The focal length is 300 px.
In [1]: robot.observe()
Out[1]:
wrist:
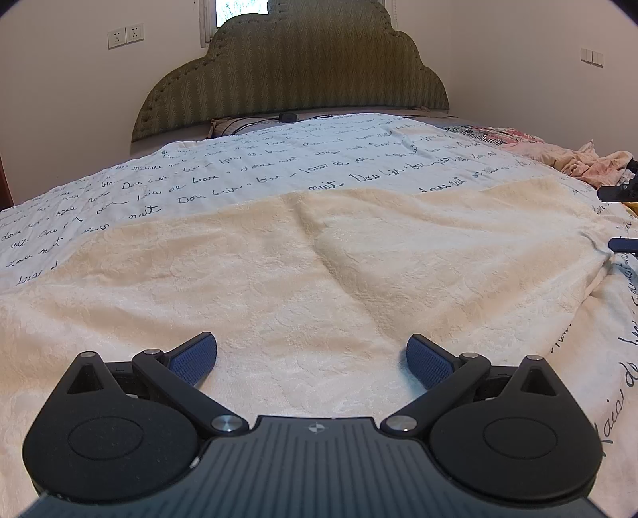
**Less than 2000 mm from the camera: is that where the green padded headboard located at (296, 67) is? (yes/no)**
yes

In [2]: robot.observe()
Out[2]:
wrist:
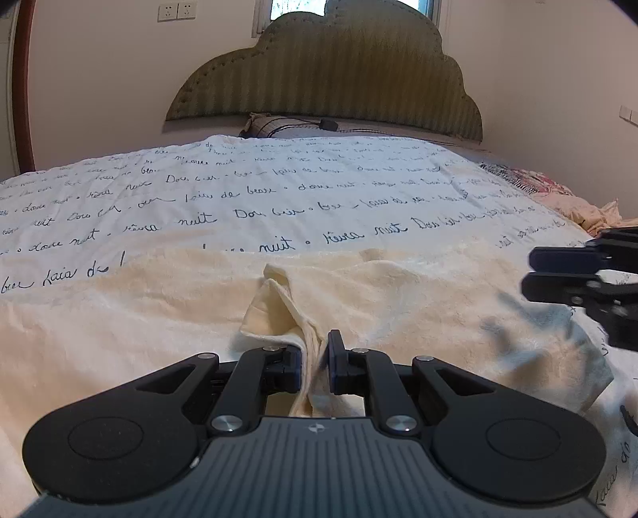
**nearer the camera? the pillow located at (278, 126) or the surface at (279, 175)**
the surface at (279, 175)

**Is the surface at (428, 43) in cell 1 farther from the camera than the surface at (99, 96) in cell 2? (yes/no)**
yes

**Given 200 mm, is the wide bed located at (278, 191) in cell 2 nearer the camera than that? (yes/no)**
no

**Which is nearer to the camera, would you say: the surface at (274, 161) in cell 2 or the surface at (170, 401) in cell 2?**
the surface at (170, 401) in cell 2

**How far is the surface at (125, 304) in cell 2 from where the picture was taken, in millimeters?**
164 mm

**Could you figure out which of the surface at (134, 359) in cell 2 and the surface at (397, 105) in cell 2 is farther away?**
the surface at (397, 105) in cell 2

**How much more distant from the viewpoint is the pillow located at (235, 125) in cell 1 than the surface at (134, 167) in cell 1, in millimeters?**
609 mm

